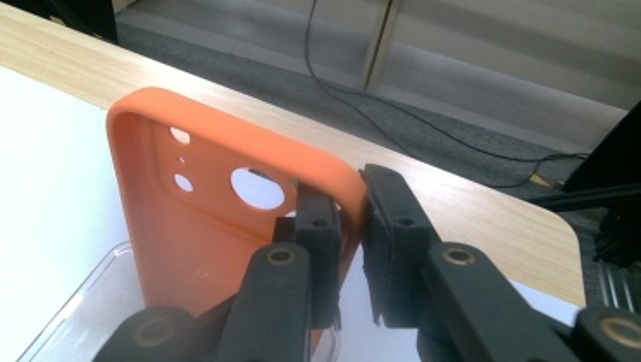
Q: Is the spot at pixel x=622, y=69 further away from the camera than the spot at pixel x=285, y=47?
A: no
Q: how far between the spot at pixel x=550, y=31 and the spot at pixel x=622, y=69
Answer in a sentence.
A: The real-world distance between the spot at pixel x=550, y=31 and the spot at pixel x=622, y=69 is approximately 0.26m.
Q: So how far away from us is the spot at pixel x=550, y=31 in this picture? Answer in a sentence.
A: The spot at pixel x=550, y=31 has a depth from the camera of 1.16m.
